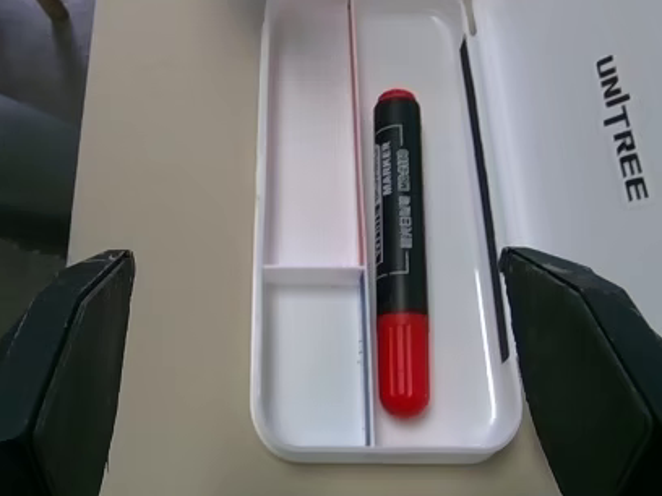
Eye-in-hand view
Of point x=644, y=294 and point x=438, y=148, the one in front from the camera's view is point x=644, y=294.
Along the camera's viewing axis, point x=145, y=365 is 0.217 m out.
Point x=633, y=410 is at a depth of 0.084 m.
Point x=573, y=303 is at a depth of 0.100 m.
Relative to the camera, point x=351, y=224 sits at a depth of 0.239 m.
A string stretched from point x=438, y=148 to point x=573, y=303 would measure 0.160 m.
A straight line from point x=644, y=294 to point x=633, y=410 would be 0.118 m long.
Taking depth into account, point x=351, y=224 and point x=145, y=365 are 0.090 m apart.
